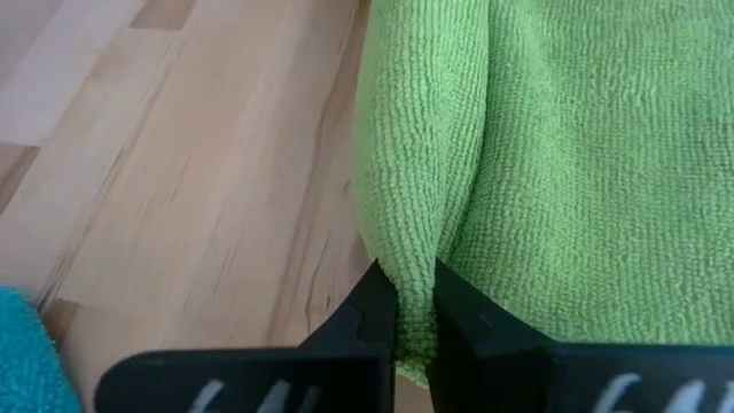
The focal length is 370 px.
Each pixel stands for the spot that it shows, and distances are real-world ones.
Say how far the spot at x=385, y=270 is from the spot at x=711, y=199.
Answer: ~4.5 inches
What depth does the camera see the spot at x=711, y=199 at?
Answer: ~4.8 inches
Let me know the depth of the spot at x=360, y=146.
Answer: ~4.4 inches
